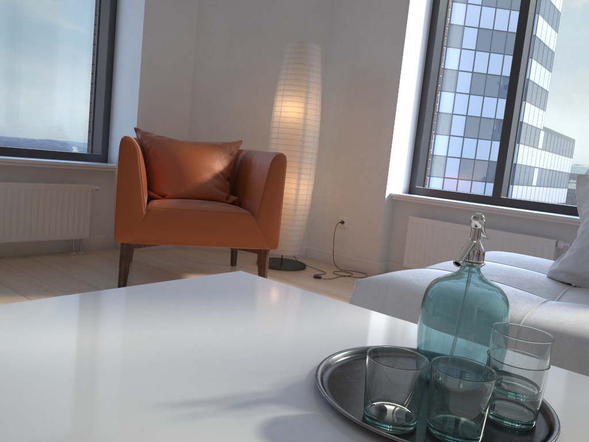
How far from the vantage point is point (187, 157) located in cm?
297

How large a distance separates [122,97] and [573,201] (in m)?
3.12

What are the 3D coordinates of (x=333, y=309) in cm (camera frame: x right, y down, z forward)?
(9, 19, 111)

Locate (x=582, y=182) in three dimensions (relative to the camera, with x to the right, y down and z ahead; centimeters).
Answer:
(115, -15, 203)

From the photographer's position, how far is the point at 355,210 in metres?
3.76

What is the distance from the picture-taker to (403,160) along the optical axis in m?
3.73

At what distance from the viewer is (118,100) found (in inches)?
144

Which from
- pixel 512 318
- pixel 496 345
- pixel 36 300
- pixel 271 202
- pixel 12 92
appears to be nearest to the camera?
pixel 496 345

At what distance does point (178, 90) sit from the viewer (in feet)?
12.3

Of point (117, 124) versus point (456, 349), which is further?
point (117, 124)

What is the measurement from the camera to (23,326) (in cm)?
84

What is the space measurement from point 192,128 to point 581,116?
2.66 metres

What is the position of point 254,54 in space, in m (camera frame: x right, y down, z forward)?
(-0.30, -1.25, 3.84)

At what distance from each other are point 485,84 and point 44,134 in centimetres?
309

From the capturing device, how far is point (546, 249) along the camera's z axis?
299 cm

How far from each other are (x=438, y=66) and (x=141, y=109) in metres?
2.18

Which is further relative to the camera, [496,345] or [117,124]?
[117,124]

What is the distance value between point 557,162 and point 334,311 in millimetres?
2815

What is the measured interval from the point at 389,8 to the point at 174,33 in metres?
1.53

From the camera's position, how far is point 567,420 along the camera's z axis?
699 mm

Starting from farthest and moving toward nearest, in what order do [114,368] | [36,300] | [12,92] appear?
[12,92] → [36,300] → [114,368]

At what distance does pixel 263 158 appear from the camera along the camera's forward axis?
2909 millimetres

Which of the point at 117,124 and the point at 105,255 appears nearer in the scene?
the point at 105,255
